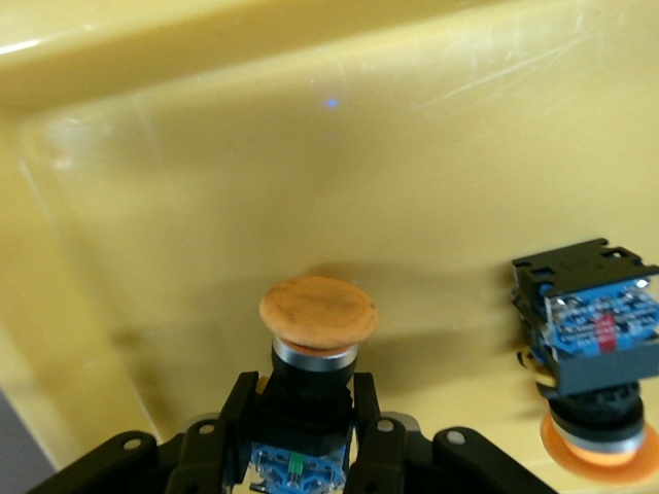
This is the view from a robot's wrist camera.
Out of the spot at pixel (485,411) and the spot at pixel (113,86), which is closer in?
The spot at pixel (113,86).
How far from the spot at pixel (453,27) is the spot at pixel (485,411)?
Roughly 15.0 centimetres.
What's the camera's distance to the spot at pixel (325,309)?
Roughly 12.9 centimetres.
